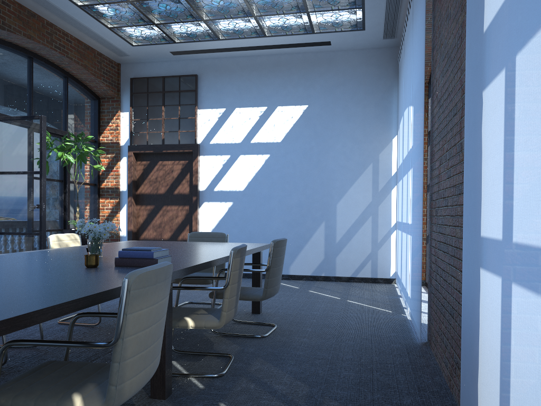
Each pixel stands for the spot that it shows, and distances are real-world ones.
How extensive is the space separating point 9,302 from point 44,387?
469mm

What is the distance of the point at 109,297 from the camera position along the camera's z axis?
2084 millimetres

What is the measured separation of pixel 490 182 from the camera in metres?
1.86

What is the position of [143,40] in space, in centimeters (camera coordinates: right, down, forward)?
(-210, -300, 774)

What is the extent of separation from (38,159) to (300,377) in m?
4.92

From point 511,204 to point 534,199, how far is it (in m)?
0.22

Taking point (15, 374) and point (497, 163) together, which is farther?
point (15, 374)

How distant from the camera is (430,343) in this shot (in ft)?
13.4

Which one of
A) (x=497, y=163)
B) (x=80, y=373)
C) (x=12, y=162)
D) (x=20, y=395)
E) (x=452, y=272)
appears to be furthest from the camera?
(x=12, y=162)

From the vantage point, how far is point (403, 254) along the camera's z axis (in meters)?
6.30

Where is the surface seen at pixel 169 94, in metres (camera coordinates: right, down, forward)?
(-1.88, -2.35, 8.69)

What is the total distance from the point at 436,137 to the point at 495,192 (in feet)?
7.38

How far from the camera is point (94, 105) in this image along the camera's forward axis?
8912 millimetres

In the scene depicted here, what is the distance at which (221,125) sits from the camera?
336 inches

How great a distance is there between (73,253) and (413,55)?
4.04 metres

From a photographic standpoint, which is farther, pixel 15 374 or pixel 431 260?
pixel 431 260

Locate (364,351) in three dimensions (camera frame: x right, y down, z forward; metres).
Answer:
(0.80, 1.10, 3.96)

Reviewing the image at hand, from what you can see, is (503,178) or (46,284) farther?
(46,284)

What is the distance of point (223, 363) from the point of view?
3605 millimetres

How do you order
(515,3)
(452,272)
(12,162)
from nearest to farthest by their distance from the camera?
(515,3) < (452,272) < (12,162)

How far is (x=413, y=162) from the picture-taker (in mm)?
4990

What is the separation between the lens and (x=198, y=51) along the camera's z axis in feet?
29.7

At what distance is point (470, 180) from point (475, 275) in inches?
17.8
